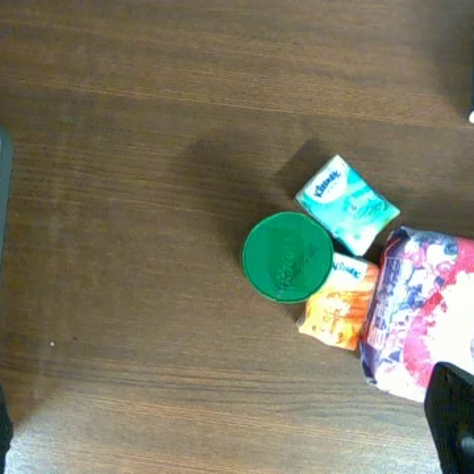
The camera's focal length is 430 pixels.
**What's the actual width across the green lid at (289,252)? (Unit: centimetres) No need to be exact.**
about 6 centimetres

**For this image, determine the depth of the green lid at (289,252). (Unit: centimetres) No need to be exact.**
about 31 centimetres

